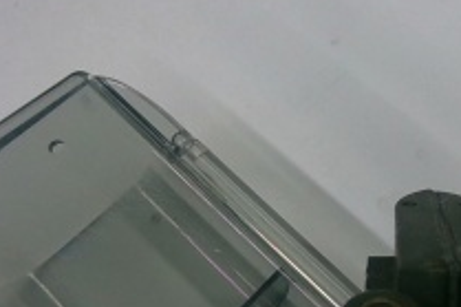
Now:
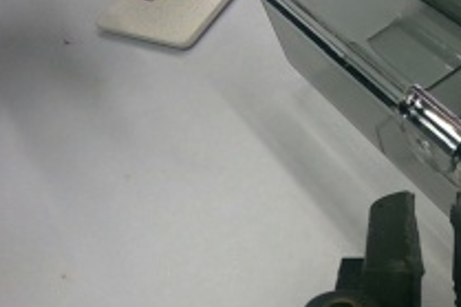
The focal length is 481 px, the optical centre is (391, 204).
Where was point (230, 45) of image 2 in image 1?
out of view
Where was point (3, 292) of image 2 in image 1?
out of view
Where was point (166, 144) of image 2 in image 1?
out of view
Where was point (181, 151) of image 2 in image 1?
out of view
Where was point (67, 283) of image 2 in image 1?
out of view
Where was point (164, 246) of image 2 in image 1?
out of view
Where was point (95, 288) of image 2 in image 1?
out of view
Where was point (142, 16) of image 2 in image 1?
out of view
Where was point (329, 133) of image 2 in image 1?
out of view
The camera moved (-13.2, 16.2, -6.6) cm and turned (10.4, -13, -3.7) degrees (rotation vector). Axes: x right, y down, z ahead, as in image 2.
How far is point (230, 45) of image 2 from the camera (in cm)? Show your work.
In image 1: out of view, so can't triangulate
Estimated depth: about 21.3 cm
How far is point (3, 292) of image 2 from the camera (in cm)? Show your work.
In image 1: out of view, so can't triangulate
Estimated depth: about 16.4 cm
